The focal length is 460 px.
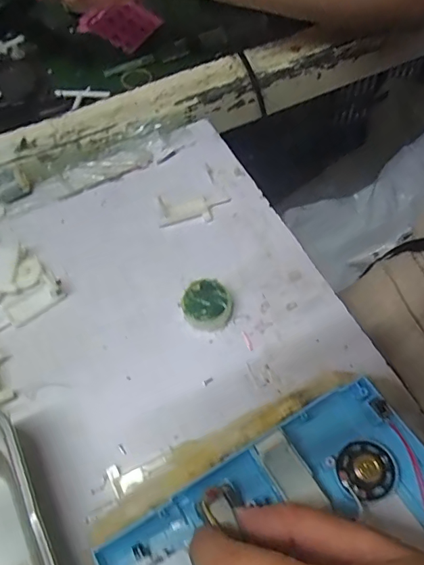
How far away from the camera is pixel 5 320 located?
325 millimetres

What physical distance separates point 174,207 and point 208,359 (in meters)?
0.132

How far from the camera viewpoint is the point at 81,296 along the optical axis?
0.335 metres

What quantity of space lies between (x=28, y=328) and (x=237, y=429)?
0.171m

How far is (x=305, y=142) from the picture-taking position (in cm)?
107.1

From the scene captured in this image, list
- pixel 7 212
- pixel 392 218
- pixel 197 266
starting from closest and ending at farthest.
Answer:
pixel 197 266, pixel 7 212, pixel 392 218

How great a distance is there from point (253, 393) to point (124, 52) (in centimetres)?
39.1

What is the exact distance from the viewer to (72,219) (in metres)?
0.375

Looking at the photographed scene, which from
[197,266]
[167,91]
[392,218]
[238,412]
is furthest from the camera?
[392,218]

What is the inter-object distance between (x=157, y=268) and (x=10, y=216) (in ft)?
0.448

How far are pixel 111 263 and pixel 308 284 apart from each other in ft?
0.482

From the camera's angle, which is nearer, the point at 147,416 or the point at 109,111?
the point at 147,416

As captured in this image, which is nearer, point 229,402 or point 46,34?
point 229,402

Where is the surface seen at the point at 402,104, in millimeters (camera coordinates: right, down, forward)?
(325, -303, 809)

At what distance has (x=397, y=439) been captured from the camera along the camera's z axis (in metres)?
0.233

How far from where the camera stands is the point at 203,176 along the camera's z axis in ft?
1.263

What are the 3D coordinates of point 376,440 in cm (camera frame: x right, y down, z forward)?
(8.5, 8.2, 23.5)

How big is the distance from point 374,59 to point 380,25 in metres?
0.030

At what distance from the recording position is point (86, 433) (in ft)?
0.926

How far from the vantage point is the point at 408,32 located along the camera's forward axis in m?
0.475

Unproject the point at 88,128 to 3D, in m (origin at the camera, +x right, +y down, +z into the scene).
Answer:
(-0.108, -0.134, 0.409)

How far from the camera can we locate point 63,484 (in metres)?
0.268

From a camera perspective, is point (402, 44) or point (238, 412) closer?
point (238, 412)
